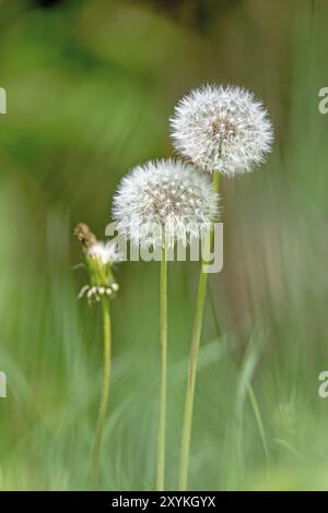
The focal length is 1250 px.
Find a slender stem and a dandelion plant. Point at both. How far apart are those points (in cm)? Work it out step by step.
Slender stem: at (195, 353), depth ≈ 53.2 cm
Dandelion plant: at (217, 151), depth ≈ 51.4 cm
Offset across the image ≈ 8.5 cm
Depth offset = 53.2 − 51.4 = 1.8 cm
Straight-line distance = √(offset across the image² + depth offset²) = √(8.5² + 1.8²) = 8.7 cm
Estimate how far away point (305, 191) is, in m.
0.605
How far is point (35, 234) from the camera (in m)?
0.606
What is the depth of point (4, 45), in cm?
61.9
